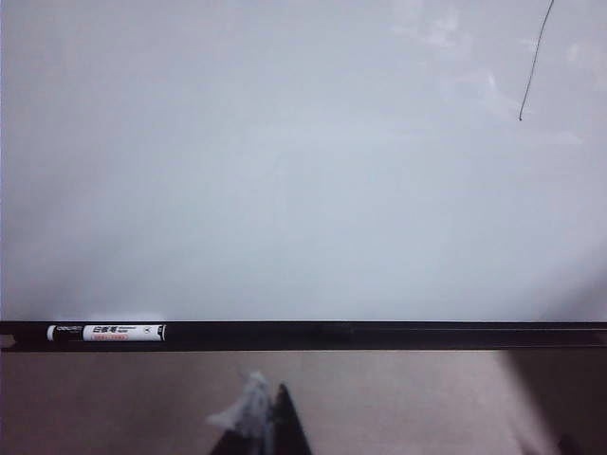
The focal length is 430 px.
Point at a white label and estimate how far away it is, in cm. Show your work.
Location: (153, 332)
Endpoints: (82, 332), (162, 332)
Size in pixels = 162 − 82 = 80 px
Actual size ≈ 7.6 cm
Distance = focal length × actual size ÷ size in pixels = 430 × 7.6 ÷ 80 = 40.9 cm
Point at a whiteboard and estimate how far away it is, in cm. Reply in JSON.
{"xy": [230, 160], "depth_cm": 37.3}
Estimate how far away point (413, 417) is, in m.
1.184
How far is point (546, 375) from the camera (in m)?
1.320
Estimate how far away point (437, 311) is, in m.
0.457
